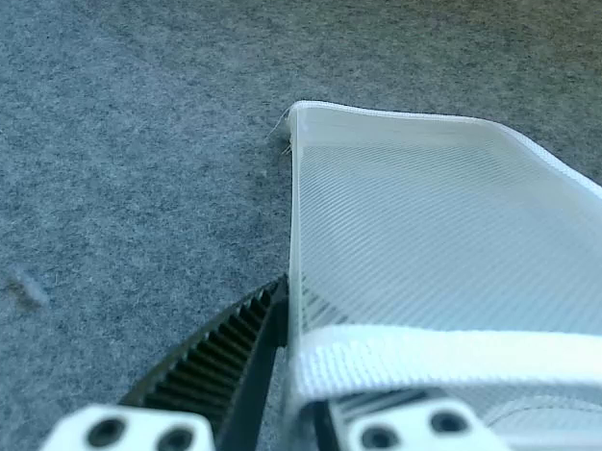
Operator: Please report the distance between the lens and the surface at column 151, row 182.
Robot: 24.7 cm
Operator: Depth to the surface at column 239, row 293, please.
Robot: 21.1 cm
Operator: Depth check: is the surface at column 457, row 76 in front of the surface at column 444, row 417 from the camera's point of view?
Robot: no
